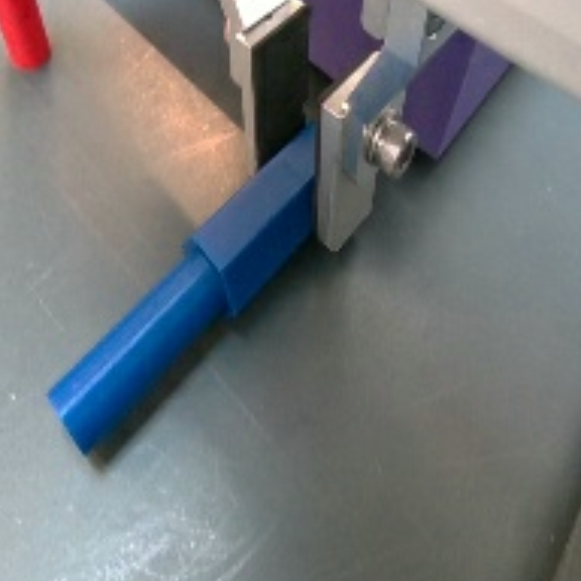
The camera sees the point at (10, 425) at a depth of 12 centimeters.
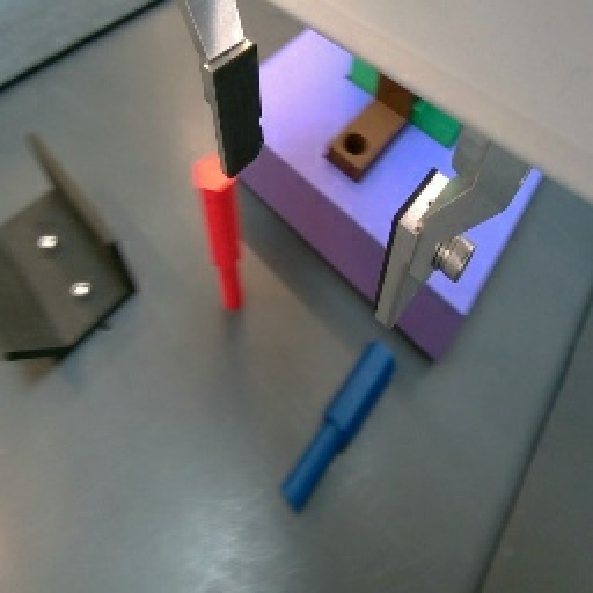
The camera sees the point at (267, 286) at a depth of 29 centimeters.
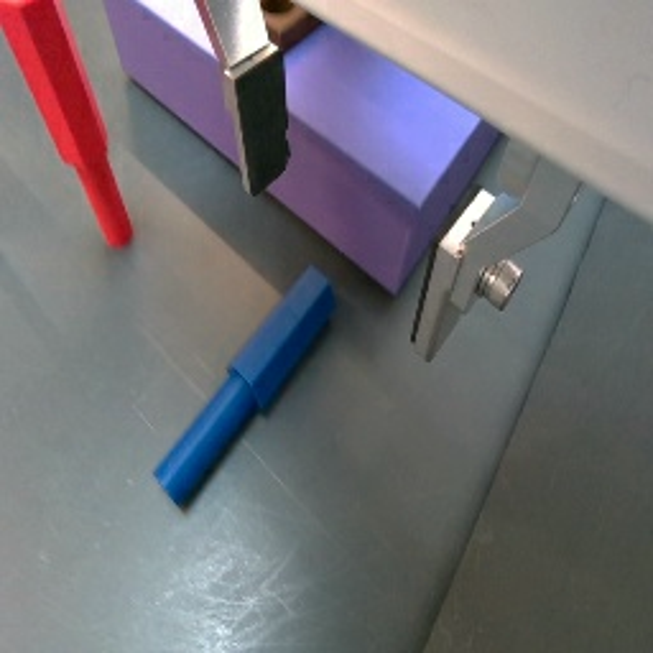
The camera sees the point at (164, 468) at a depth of 16 centimeters.
